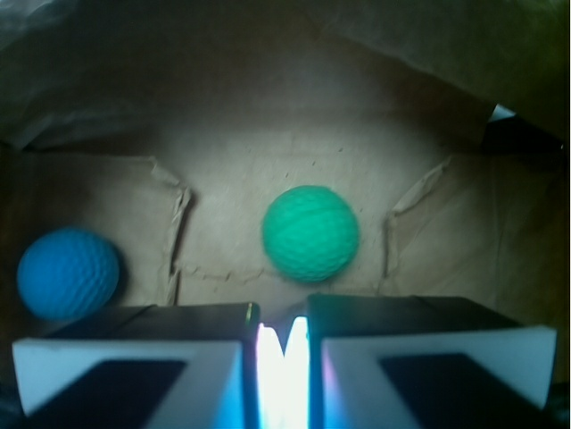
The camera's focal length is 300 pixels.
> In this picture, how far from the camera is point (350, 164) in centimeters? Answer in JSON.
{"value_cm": 13.9}
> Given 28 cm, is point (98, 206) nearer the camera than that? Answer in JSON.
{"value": true}
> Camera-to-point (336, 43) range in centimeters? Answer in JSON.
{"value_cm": 10.5}
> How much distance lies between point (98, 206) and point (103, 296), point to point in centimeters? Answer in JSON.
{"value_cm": 4.6}
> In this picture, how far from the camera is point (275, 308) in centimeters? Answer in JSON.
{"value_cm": 13.7}
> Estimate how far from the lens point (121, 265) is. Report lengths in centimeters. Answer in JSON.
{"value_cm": 14.1}
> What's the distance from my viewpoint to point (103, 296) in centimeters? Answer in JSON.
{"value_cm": 12.4}
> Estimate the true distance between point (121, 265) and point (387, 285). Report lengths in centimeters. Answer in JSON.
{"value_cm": 12.6}
